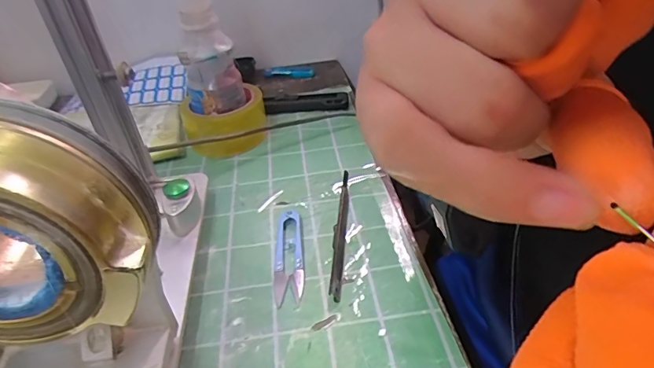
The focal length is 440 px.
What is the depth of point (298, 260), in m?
0.372
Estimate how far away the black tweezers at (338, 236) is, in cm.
39.6
